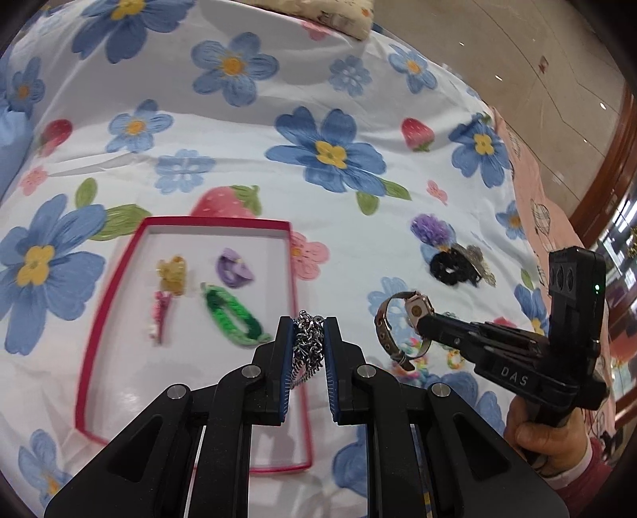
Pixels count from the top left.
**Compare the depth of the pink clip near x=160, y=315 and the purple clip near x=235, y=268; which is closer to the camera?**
the pink clip

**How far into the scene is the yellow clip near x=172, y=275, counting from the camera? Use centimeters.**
24.5 cm

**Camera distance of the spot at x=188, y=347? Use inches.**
8.5 in

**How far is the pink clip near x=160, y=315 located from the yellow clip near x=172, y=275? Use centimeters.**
4.8 cm

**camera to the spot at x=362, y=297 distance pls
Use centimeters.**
30.8 cm

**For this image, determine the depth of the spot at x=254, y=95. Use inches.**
16.3 in

